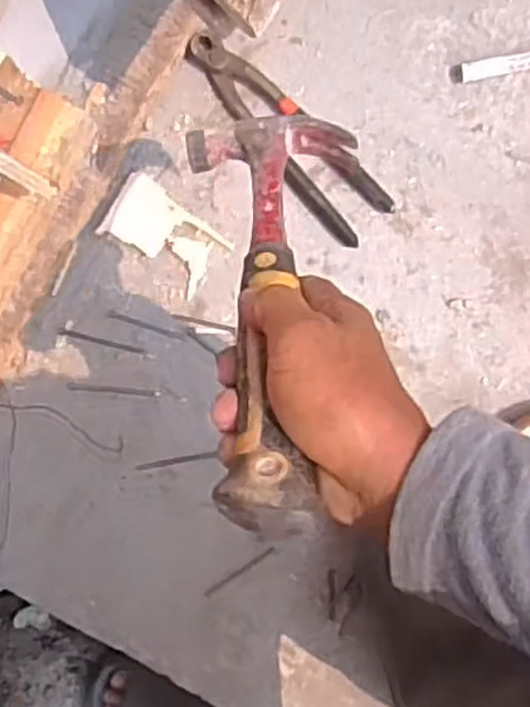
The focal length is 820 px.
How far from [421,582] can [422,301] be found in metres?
0.435

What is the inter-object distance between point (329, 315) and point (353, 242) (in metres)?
0.393

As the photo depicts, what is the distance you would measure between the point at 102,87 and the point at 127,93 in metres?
0.022

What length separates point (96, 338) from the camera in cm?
72.1

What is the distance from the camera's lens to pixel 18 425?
0.693m

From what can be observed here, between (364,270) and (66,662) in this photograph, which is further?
(66,662)

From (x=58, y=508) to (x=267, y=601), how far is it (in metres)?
0.203

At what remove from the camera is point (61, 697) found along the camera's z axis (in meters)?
1.084

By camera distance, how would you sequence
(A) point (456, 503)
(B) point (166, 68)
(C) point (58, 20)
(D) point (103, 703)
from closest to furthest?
(A) point (456, 503) → (C) point (58, 20) → (B) point (166, 68) → (D) point (103, 703)

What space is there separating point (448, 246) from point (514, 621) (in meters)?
0.481

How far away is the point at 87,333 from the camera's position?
2.370ft

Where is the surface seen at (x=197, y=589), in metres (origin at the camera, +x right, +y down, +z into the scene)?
(-0.061, 0.209, 0.726)

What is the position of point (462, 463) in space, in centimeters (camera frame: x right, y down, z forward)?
(7.2, 4.0, 30.8)

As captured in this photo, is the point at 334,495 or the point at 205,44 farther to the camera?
the point at 205,44

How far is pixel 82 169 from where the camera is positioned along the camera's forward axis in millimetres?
669

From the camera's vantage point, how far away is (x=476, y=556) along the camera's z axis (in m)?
0.295

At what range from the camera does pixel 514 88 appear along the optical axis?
726mm

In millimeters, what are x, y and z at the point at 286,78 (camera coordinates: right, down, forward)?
(18, -244, 723)

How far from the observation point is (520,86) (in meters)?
0.726

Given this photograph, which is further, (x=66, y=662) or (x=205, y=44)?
(x=66, y=662)

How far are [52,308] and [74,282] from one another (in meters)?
0.030

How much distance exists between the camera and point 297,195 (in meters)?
0.711

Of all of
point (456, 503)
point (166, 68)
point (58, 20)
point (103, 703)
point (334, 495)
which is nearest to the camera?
point (456, 503)
